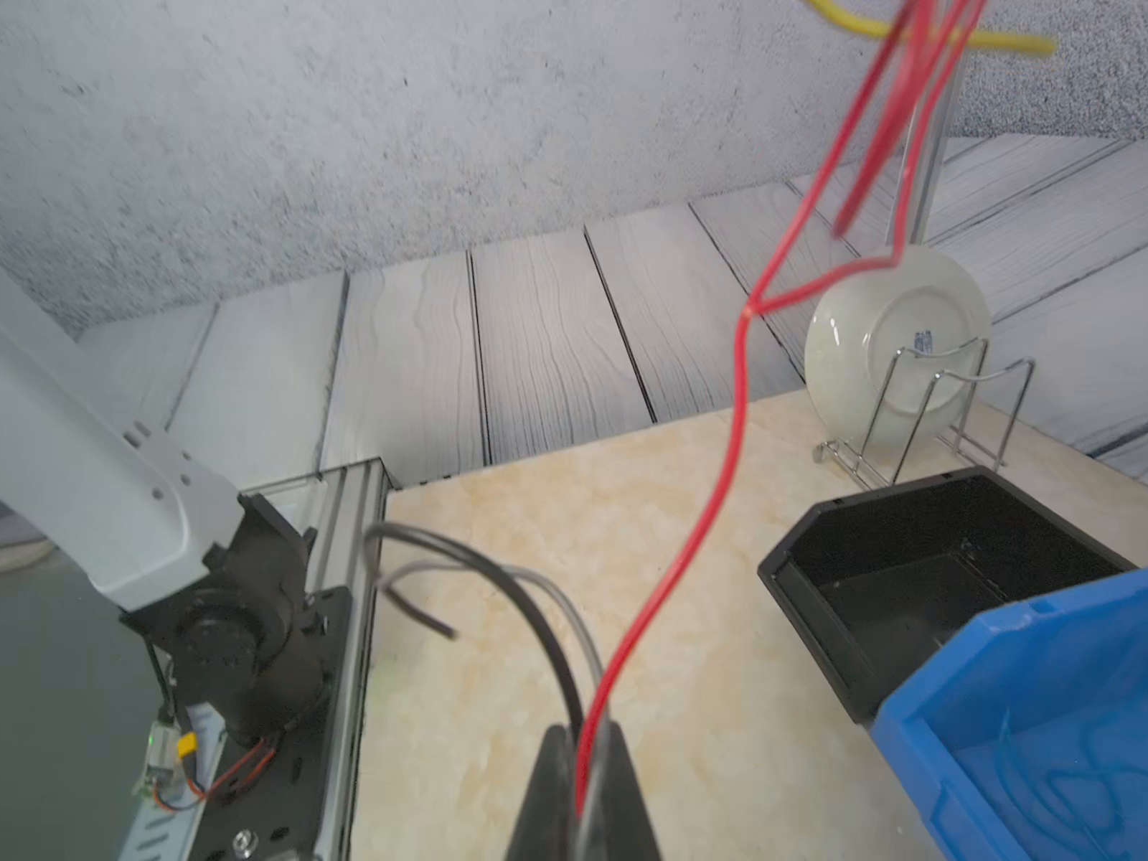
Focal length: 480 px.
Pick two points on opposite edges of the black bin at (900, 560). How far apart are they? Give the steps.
Real size ≈ 18.0 cm
Opposite edges: (802, 638), (1034, 500)
Size in pixels = sqrt((1034 - 802)^2 + (638 - 500)^2) = 270 px
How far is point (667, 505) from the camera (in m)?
0.474
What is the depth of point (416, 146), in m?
0.456
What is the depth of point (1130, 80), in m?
0.410
